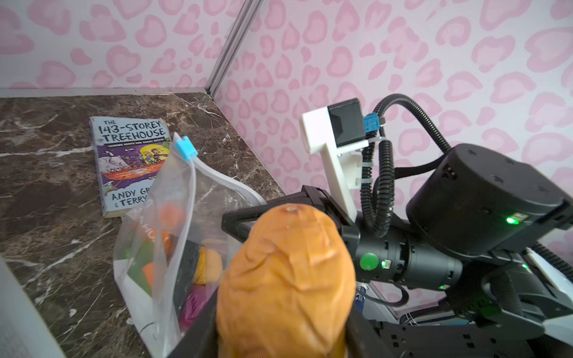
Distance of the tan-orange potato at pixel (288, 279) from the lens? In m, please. 0.066
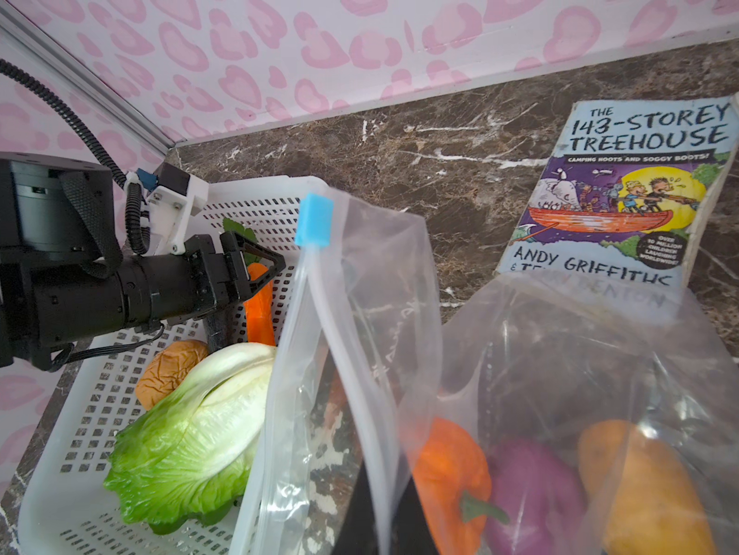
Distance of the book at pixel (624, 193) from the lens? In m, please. 0.259
